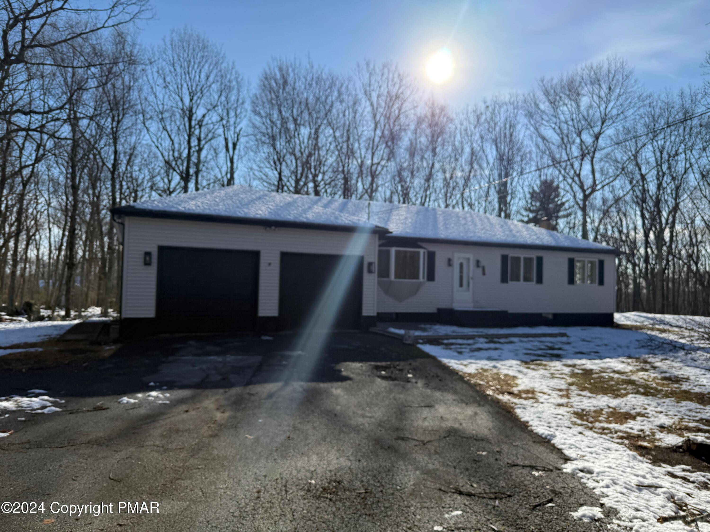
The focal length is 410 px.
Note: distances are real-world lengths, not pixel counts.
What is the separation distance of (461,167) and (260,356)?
23.5m

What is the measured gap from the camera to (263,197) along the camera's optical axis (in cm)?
1272

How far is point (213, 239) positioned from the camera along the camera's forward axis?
1037 centimetres

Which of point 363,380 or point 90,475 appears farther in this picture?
point 363,380

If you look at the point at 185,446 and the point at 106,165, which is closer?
the point at 185,446

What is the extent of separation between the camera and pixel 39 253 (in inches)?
1137

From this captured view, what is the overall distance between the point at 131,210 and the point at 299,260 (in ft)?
13.8

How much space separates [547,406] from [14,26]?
14.7 metres

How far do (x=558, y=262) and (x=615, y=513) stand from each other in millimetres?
14309

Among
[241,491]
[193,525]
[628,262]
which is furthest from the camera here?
[628,262]

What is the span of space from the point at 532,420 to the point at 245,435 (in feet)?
11.0

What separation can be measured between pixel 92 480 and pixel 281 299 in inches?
316

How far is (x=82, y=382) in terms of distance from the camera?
18.9 feet

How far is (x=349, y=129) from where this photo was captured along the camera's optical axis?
82.2 ft

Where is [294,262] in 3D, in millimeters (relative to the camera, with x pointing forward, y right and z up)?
(11148, -1661, 106)

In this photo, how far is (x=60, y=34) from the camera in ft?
36.8

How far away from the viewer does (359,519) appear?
265cm

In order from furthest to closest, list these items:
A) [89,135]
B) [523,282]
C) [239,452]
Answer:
[89,135]
[523,282]
[239,452]

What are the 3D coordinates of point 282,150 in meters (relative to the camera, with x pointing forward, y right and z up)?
(24.91, -4.43, 7.04)

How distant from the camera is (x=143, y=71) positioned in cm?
2072

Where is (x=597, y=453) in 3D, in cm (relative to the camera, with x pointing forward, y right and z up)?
(401, 238, -184)

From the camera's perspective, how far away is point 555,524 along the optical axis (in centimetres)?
274

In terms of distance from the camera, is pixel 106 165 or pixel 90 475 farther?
pixel 106 165
